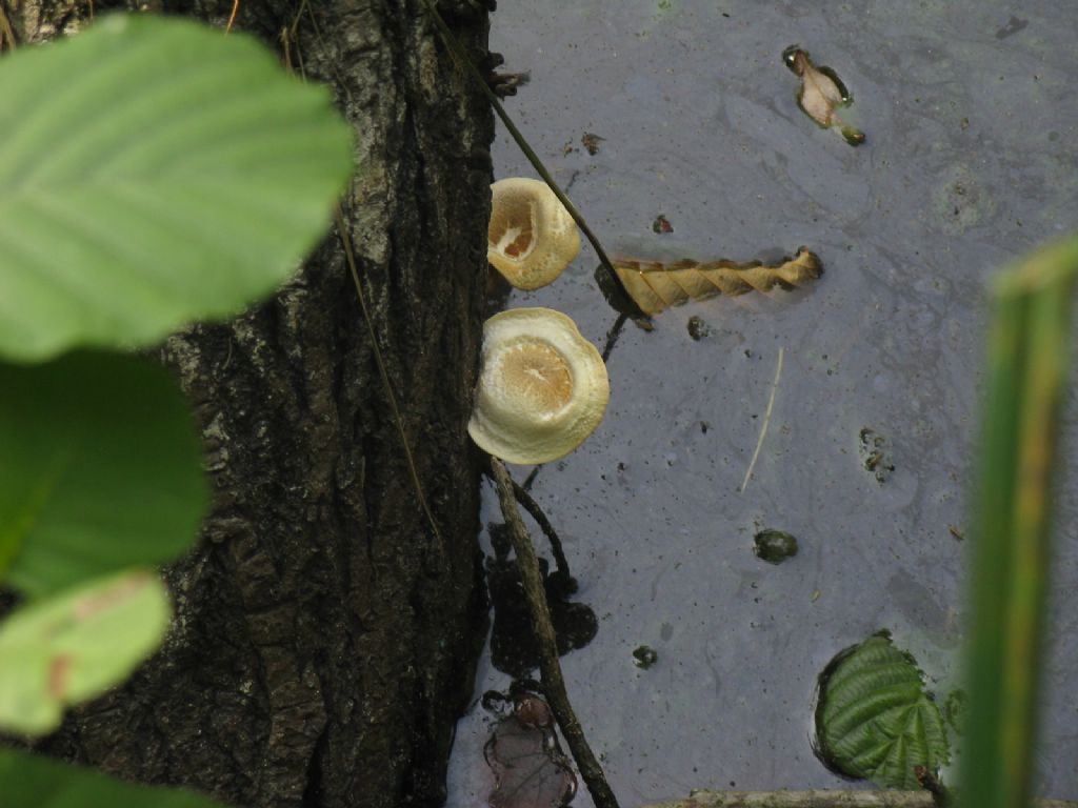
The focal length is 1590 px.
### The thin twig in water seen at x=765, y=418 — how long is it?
5.7 centimeters.

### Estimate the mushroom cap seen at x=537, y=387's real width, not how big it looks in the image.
5.4 centimeters.

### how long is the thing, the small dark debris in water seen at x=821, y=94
4.8 centimeters.

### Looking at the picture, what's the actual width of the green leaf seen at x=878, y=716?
5.4 centimeters.

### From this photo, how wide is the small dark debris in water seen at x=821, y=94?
2.0 centimeters.

